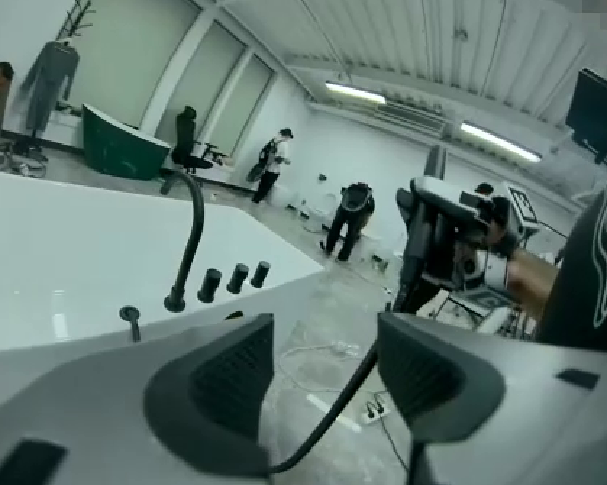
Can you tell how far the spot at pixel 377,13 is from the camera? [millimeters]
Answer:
Approximately 1396 millimeters.
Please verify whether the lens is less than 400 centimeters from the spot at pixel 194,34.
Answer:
Yes.
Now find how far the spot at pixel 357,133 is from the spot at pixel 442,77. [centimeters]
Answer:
Approximately 228.1 centimeters.
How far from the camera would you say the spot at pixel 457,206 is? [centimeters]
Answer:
Approximately 19.0 centimeters.
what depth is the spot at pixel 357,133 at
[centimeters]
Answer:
Approximately 404.3 centimeters.
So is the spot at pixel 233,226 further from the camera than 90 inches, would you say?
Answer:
No.
